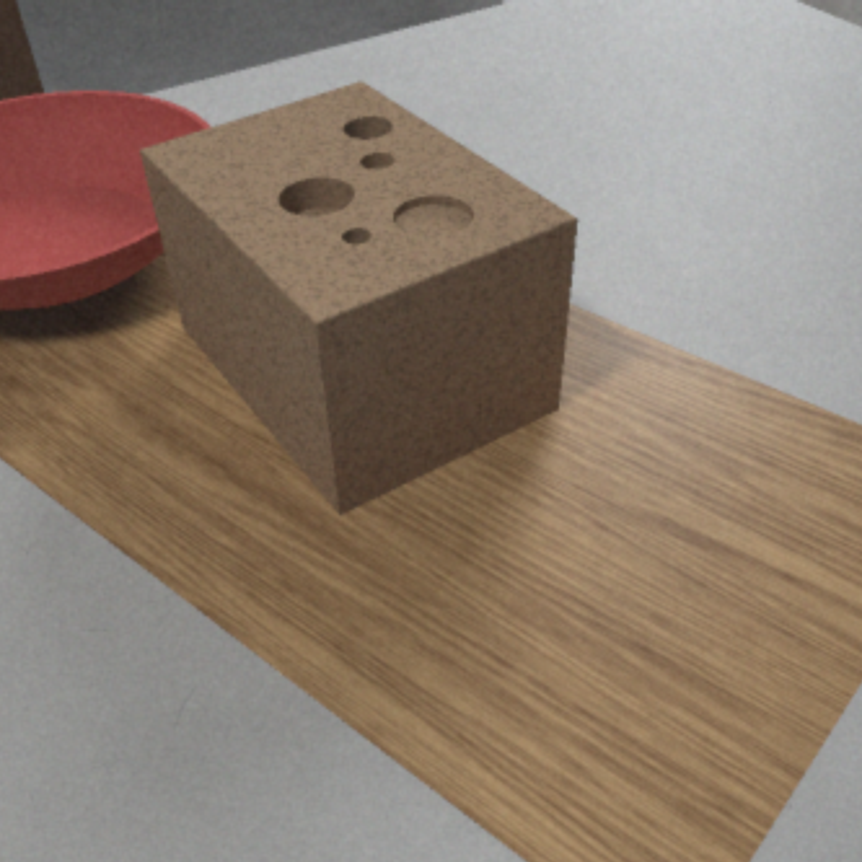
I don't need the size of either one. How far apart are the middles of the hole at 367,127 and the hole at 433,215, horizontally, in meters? 0.067
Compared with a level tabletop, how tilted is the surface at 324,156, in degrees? 0
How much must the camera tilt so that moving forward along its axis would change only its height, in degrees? 48
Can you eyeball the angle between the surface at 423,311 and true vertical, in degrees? 0
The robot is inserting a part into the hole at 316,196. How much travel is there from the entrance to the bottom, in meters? 0.011
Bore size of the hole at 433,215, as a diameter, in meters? 0.025
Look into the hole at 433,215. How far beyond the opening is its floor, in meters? 0.003
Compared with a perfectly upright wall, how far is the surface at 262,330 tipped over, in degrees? 0
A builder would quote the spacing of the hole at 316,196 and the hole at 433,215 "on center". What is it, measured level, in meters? 0.041
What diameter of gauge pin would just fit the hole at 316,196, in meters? 0.025
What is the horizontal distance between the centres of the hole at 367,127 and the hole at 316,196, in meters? 0.051
